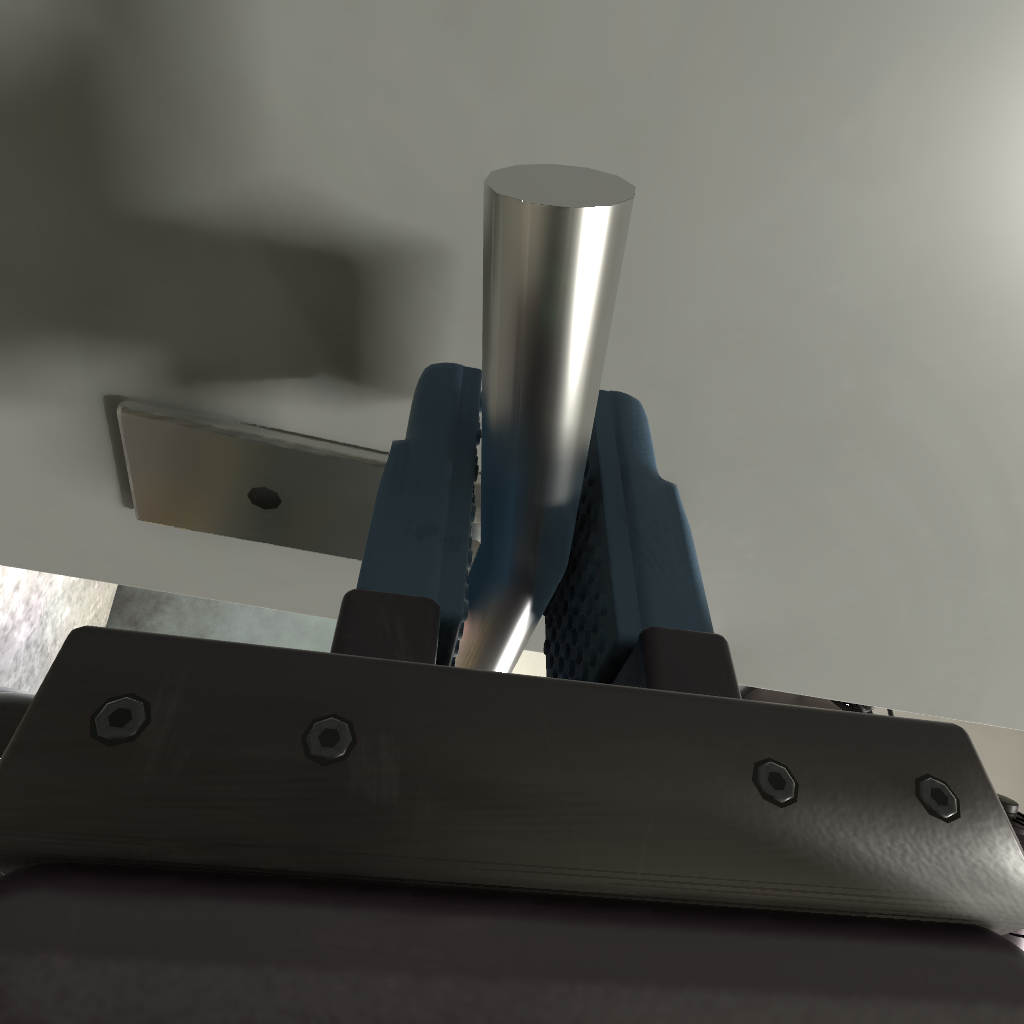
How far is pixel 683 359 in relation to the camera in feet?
0.498

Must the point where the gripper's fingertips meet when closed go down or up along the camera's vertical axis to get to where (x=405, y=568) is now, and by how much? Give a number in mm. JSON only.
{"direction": "down", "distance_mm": 18}

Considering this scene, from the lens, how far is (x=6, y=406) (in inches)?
6.43

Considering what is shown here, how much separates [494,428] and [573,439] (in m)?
0.011

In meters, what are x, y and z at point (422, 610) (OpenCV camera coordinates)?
(-0.010, 0.011, 0.078)

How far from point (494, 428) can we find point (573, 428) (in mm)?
11

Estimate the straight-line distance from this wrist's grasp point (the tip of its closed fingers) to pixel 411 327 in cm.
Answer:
4.0

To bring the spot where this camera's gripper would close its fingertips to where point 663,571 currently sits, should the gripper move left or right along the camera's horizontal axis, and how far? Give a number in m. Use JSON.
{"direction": "right", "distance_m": 0.020}

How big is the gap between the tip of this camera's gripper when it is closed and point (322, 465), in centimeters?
6.2

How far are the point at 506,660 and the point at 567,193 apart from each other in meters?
0.082

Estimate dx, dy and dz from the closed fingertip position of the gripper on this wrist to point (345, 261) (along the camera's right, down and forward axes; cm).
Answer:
(-3.4, -4.0, 0.5)

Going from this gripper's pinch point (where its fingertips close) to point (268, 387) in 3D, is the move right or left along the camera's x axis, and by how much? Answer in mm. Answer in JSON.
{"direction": "left", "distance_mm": 58}

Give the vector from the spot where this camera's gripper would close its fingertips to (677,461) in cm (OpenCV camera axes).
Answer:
(4.2, -0.2, 4.4)

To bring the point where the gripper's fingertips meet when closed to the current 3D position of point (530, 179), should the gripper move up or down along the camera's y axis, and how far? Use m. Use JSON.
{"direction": "up", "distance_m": 0.026}

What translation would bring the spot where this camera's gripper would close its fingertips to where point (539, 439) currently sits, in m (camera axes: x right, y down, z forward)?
(0.003, 0.002, -0.044)

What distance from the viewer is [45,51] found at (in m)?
0.110

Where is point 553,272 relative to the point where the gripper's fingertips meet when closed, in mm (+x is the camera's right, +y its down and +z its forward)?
(4, -15, -58)

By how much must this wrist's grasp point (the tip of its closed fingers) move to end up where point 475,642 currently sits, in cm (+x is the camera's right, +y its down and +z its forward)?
(-0.7, 3.4, -1.1)

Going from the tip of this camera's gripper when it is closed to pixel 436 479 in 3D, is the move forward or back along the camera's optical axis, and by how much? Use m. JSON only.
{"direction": "back", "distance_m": 0.037}

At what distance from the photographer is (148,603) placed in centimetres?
285.9
